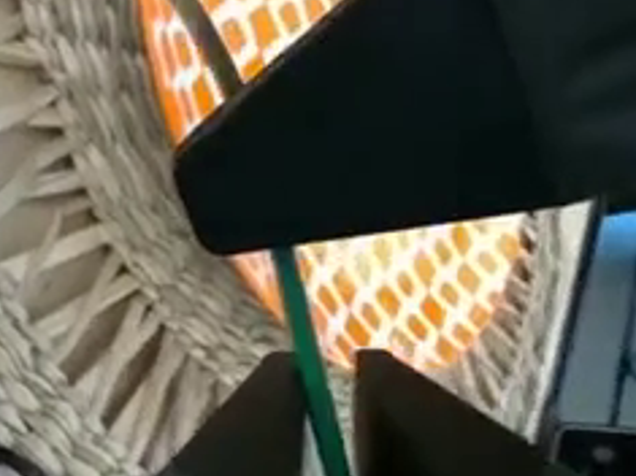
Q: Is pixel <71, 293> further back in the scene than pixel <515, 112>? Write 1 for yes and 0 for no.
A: 1
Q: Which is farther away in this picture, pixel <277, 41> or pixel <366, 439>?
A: Pixel <277, 41>
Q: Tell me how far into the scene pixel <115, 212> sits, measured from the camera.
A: 21.2 centimetres
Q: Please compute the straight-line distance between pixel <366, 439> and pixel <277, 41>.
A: 18.3 centimetres
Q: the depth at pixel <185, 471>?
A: 7.1 centimetres
